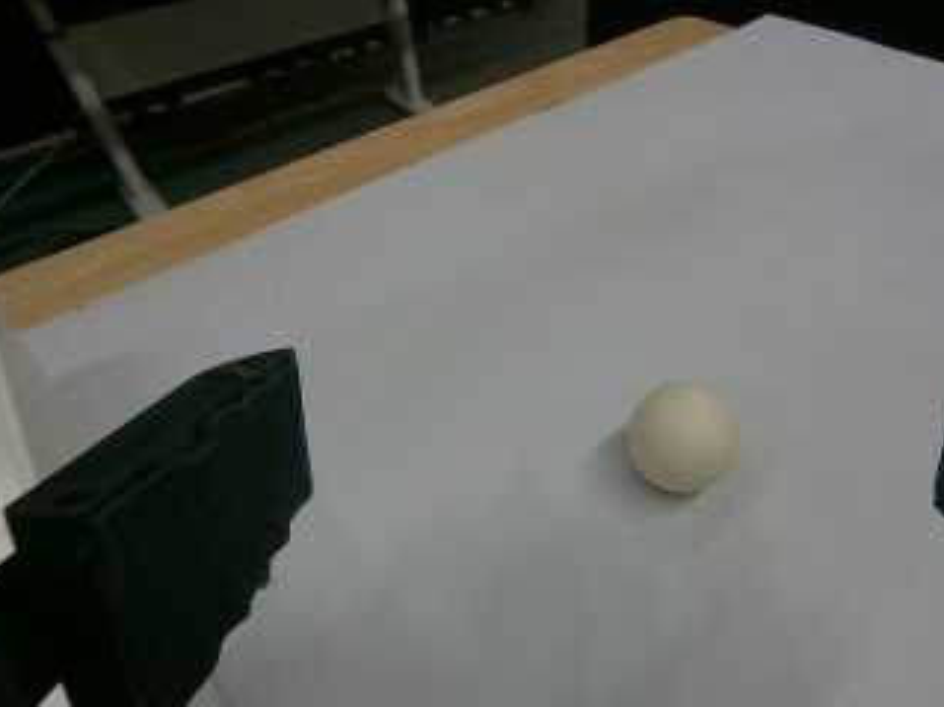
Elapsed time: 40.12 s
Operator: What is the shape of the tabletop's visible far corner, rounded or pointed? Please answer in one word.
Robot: Rounded
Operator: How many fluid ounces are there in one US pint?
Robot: One US pint contains 16 US fluid ounces.
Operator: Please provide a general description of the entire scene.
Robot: A pale, round object rests on a large white sheet covering most of a wooden table. Dark gripper parts are visible at the left and right edges of the photograph. The background beyond the table is dim, with light-coloured metal legs standing on a dark floor.
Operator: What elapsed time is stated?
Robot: 40.12 seconds
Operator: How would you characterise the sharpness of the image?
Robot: Somewhat soft and slightly blurry
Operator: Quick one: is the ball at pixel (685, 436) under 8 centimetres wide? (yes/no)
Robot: Yes
